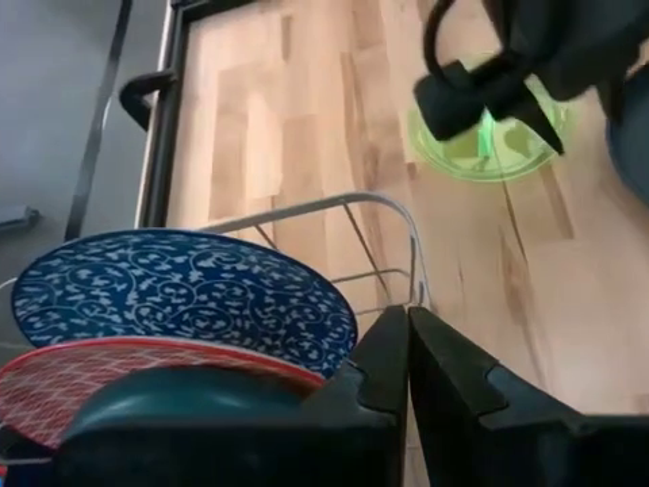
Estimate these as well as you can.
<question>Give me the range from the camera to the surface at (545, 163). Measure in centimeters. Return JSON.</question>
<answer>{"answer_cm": 38.0}</answer>
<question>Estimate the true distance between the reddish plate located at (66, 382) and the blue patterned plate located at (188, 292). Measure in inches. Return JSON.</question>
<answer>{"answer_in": 2.8}</answer>
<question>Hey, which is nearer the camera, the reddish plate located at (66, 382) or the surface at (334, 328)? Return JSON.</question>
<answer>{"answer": "reddish plate located at (66, 382)"}</answer>
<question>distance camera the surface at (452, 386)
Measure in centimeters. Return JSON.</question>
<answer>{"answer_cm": 6.6}</answer>
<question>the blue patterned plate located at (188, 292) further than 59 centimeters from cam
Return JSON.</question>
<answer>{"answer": false}</answer>
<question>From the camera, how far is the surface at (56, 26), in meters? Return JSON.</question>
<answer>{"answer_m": 2.433}</answer>
